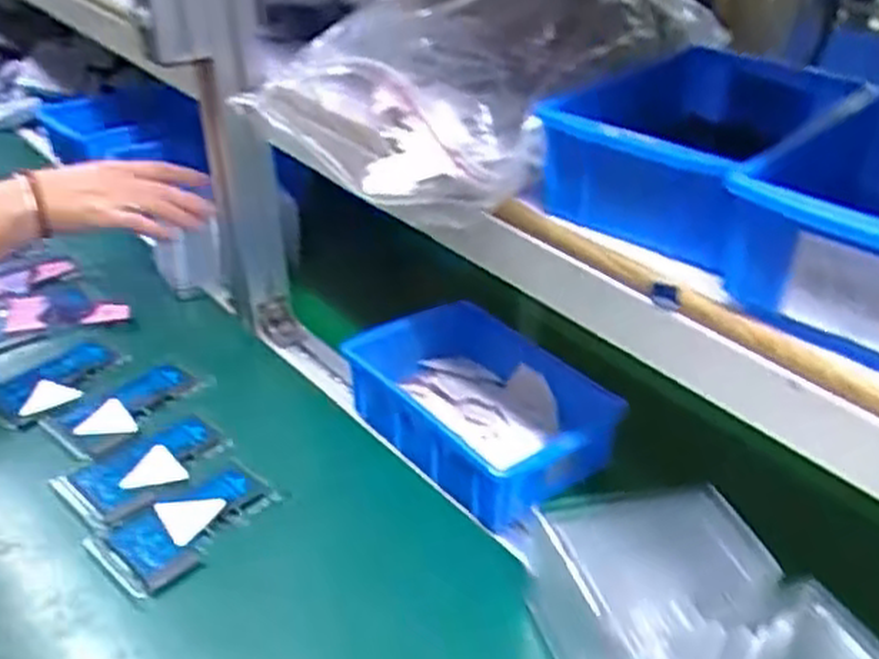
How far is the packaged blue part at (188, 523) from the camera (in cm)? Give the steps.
Edges: (109, 574), (267, 486)
Real span ~ 12.7 cm
Apparent span = sqrt((267 - 109)**2 + (574 - 486)**2) = 181 px
Focal length ~ 840 px
Distance from the camera = focal length * real span / apparent span = 840 * 12.7 / 181 = 58.9 cm
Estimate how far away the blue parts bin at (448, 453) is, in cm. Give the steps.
Edges: (388, 321), (578, 484)
Real span ~ 19.8 cm
Apparent span = sqrt((578 - 388)**2 + (484 - 321)**2) = 250 px
Distance from the camera = focal length * real span / apparent span = 840 * 19.8 / 250 = 66.5 cm
